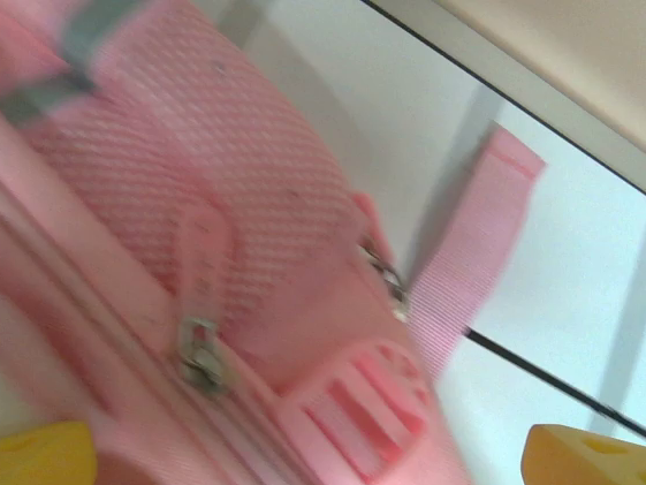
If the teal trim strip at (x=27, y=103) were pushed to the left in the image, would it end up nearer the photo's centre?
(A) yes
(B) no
(B)
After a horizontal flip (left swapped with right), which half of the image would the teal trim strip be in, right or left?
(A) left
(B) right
(B)
